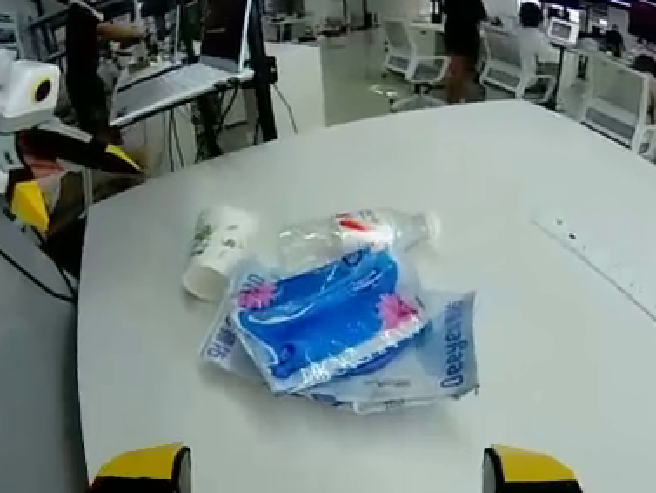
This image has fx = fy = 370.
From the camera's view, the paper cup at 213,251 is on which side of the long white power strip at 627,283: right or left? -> left
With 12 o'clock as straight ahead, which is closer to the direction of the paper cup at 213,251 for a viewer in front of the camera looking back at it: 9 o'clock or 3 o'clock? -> 3 o'clock
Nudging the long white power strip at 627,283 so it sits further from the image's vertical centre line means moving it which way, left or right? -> right
